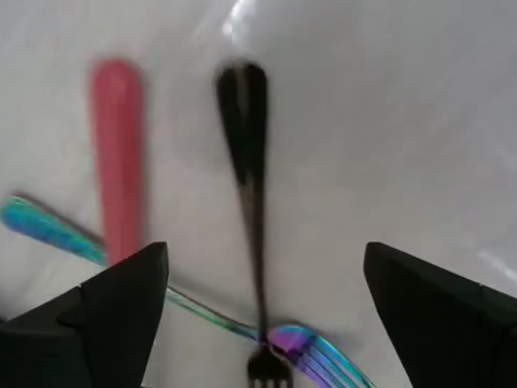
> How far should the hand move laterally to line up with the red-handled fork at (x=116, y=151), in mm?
About 70 millimeters left.
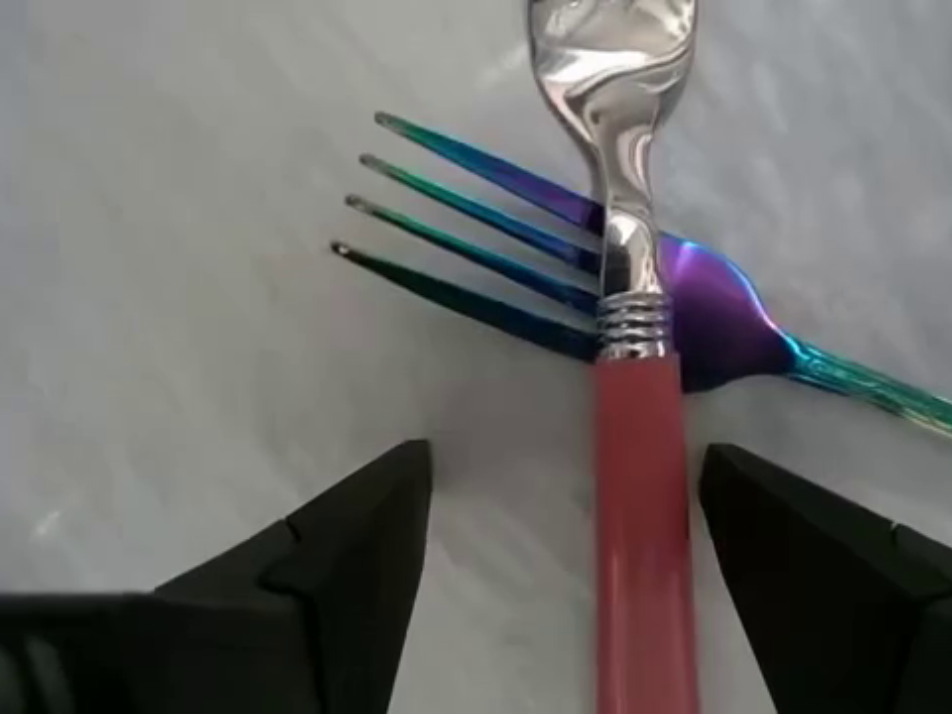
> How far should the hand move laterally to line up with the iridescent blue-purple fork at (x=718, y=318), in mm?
About 22 millimeters right.
